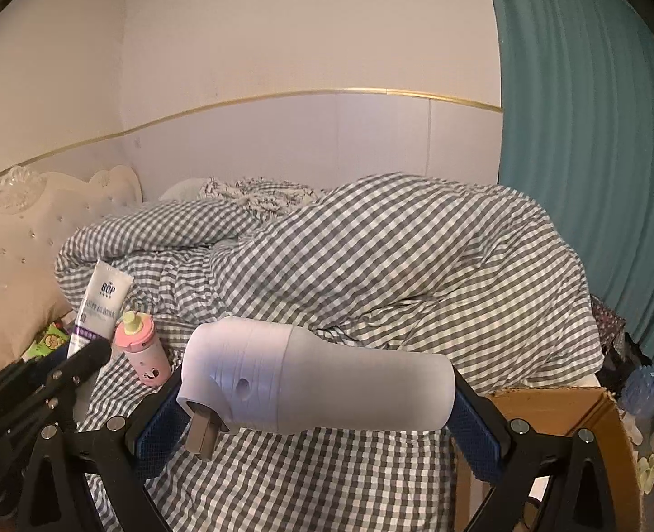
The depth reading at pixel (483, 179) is 105 cm.
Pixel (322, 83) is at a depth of 102 cm.
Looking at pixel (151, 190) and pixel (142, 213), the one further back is pixel (151, 190).
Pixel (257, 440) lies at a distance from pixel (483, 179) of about 123 cm.
